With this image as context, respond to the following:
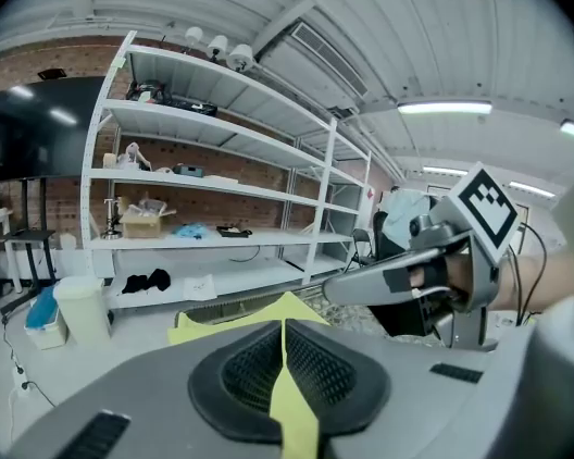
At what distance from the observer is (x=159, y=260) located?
132.2 cm

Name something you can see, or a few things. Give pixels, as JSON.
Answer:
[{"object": "cloth", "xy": [296, 425]}]

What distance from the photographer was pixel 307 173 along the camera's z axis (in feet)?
7.565

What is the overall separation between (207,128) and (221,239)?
85.4 centimetres

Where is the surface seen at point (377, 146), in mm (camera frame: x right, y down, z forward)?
(1826, -1700, 2919)

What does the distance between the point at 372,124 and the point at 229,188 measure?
10.698 feet

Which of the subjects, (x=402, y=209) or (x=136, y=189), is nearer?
(x=402, y=209)

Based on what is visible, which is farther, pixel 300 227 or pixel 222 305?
pixel 300 227

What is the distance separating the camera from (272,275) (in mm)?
1653

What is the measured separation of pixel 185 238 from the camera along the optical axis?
3.275 ft

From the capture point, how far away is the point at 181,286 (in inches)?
42.89

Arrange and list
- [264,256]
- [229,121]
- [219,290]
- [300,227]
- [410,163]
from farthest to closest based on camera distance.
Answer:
1. [410,163]
2. [300,227]
3. [264,256]
4. [229,121]
5. [219,290]

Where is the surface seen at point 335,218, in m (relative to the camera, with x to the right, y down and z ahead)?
(0.821, -0.200, 2.728)

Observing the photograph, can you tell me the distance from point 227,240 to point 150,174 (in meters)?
0.683

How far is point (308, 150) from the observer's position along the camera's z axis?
2259mm

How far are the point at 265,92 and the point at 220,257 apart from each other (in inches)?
65.15

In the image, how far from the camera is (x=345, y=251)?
100.49 inches

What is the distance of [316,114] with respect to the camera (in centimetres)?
224.9
